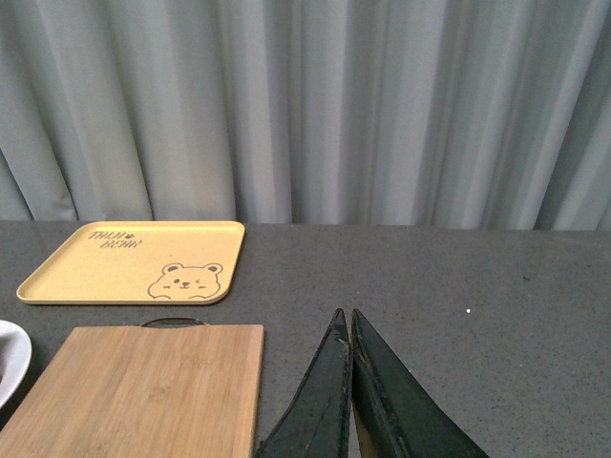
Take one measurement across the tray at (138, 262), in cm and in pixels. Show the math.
True size ≈ 31.0 cm
Opposite edges: (43, 263), (235, 263)
Size in the image = 235 − 43 = 192 px
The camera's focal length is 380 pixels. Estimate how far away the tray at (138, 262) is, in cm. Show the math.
Distance from the camera = focal length × true size / size in the image = 380 × 31.0 / 192 = 61.4 cm
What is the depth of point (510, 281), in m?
0.577
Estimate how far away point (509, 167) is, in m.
0.698
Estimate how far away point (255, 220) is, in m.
0.768
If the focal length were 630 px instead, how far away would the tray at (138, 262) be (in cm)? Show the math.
Distance from the camera = focal length × true size / size in the image = 630 × 31.0 / 192 = 101.7 cm
